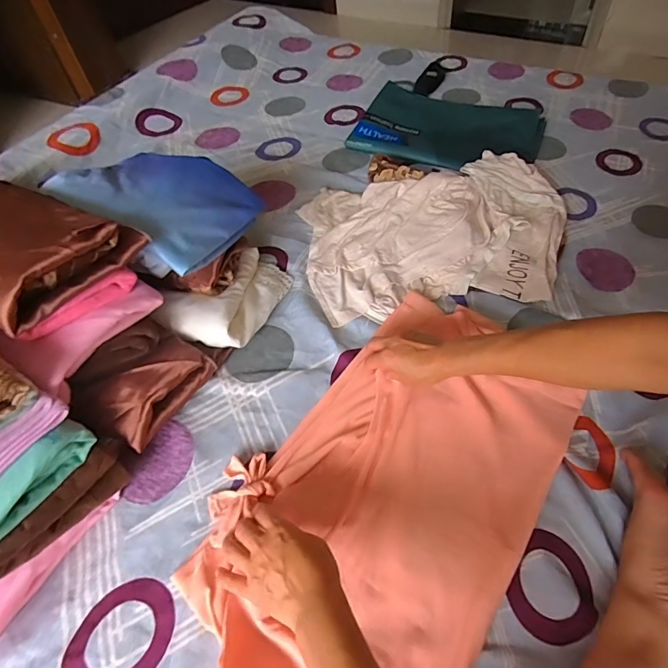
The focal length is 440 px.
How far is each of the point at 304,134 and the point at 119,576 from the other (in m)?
0.83

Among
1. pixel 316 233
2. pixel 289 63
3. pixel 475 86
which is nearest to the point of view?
pixel 316 233

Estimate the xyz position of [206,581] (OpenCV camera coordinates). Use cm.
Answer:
(-11.9, 23.8, 46.0)

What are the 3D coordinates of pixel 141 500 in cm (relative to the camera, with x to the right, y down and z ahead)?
(-20.8, 18.1, 52.7)

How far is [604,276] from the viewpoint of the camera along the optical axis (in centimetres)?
62.5

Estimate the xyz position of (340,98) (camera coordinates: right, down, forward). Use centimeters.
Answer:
(1.9, -55.3, 98.8)

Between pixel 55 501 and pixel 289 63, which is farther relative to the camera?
pixel 289 63

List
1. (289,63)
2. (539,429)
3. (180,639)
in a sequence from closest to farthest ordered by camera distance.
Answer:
(180,639) → (539,429) → (289,63)

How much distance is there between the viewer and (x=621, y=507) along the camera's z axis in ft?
1.45

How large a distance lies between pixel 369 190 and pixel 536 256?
0.31 metres

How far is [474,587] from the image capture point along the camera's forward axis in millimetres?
432

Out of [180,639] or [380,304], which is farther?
[380,304]

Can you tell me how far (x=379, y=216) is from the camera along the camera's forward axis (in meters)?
0.72

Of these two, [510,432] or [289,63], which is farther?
[289,63]

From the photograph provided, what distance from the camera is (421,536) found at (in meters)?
0.46

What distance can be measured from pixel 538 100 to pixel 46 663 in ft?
3.92

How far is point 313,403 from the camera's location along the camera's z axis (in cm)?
57.2

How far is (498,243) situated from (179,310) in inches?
18.92

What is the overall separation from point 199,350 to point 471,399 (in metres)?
0.35

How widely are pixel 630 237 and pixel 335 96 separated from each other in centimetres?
71.1

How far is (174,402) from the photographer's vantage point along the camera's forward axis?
22.02 inches

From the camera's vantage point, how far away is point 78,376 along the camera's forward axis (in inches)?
20.61

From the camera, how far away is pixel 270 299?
0.64 metres
